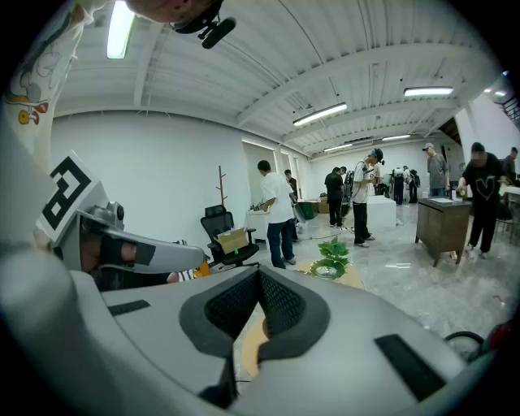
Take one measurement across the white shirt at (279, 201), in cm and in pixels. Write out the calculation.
Physical size ≈ 62.6 cm
Edges: (272, 172), (284, 221)
Size in the image = sqrt((284 - 272)^2 + (221 - 172)^2) = 50 px
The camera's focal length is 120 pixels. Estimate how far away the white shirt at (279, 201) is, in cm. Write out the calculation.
Depth = focal length * physical size / size in the image = 120 * 62.6 / 50 = 150.2 cm
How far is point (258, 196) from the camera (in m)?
3.069
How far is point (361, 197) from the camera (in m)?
1.628
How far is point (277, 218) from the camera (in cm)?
150.4
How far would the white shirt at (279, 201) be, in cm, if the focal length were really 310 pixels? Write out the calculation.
Depth = focal length * physical size / size in the image = 310 * 62.6 / 50 = 388.1 cm
